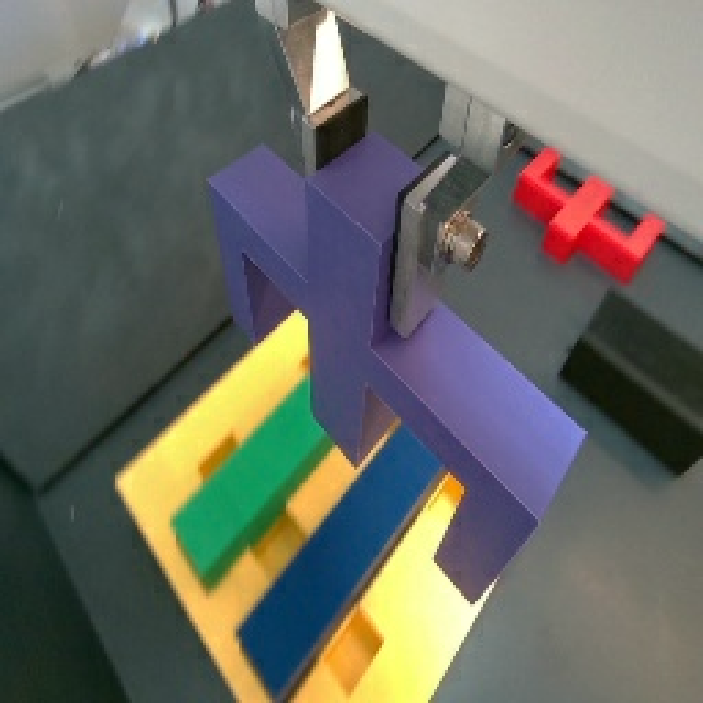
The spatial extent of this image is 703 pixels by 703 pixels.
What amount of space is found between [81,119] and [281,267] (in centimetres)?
31.4

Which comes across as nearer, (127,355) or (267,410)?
(267,410)

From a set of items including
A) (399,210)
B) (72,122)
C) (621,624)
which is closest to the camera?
(399,210)

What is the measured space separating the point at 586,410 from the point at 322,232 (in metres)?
0.38

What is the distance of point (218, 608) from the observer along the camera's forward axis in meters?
0.28

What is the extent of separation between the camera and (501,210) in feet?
1.80

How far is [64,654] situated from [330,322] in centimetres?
25.9

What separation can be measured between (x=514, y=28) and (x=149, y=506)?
317 mm

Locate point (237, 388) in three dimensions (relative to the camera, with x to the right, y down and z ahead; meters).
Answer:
(-0.087, 0.021, 0.354)

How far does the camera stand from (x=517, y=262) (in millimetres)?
505

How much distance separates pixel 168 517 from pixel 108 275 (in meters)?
0.18

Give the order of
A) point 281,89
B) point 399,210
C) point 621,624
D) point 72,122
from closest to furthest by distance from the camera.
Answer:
1. point 399,210
2. point 621,624
3. point 72,122
4. point 281,89

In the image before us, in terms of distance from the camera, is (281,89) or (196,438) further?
(281,89)

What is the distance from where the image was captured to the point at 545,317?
0.47 metres

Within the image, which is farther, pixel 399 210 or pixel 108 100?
pixel 108 100

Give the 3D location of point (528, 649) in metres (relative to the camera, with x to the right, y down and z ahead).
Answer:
(0.138, 0.165, 0.317)

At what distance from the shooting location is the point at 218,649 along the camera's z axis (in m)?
0.27

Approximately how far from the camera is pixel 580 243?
1.672 ft

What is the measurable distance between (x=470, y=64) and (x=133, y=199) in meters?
0.39

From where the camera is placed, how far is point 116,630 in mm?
319

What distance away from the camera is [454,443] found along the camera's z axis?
0.429 feet

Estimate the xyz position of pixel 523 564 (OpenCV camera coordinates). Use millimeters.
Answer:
(146, 128, 346)

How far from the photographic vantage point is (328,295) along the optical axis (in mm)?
146
